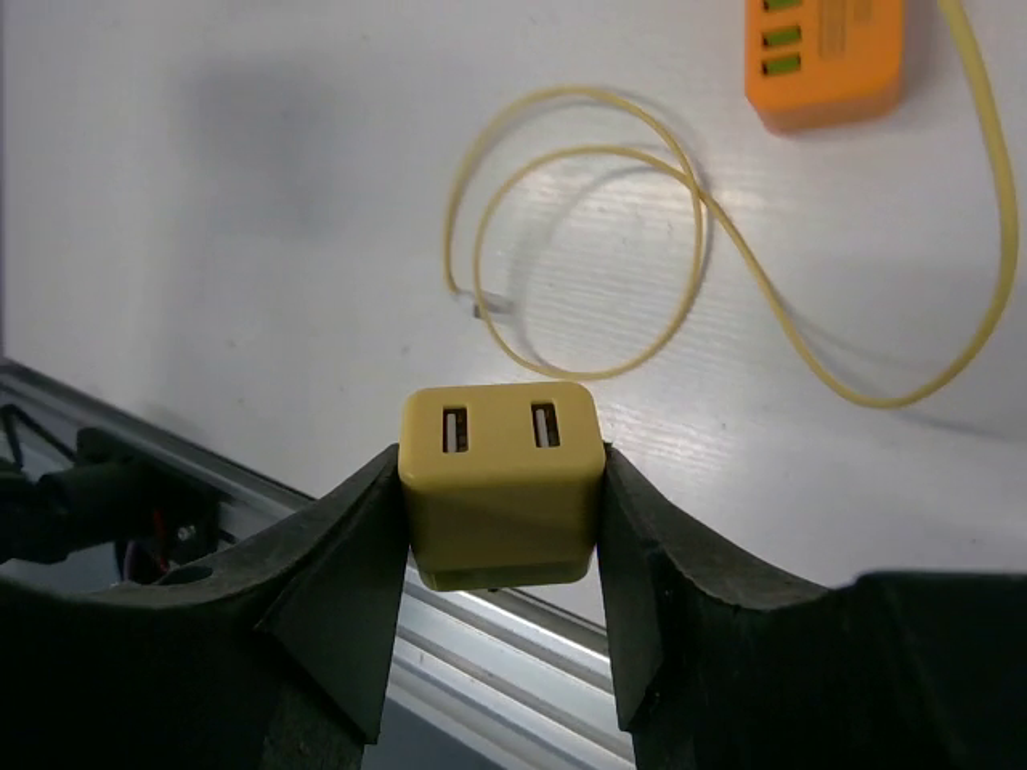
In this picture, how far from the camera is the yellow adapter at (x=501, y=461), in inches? 4.7
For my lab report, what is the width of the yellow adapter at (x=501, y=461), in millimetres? 37
